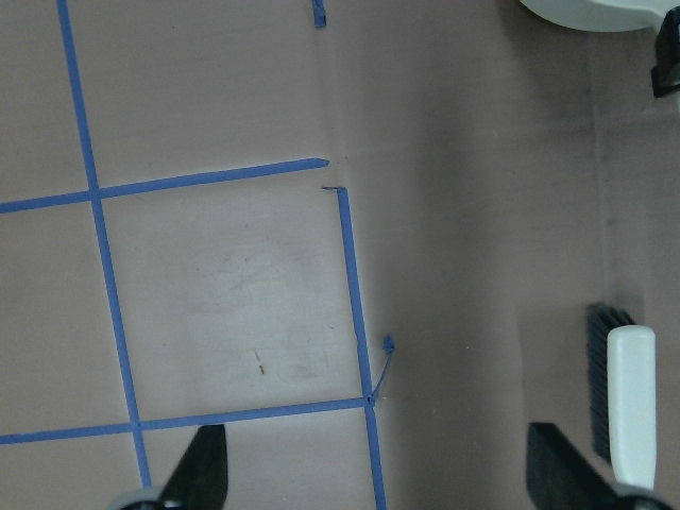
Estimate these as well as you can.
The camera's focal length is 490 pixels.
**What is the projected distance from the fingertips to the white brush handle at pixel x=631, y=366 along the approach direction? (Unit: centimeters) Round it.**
approx. 25 cm

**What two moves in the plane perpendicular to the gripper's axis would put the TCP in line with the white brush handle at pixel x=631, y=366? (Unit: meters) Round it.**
0.23 m to the right, then 0.06 m down

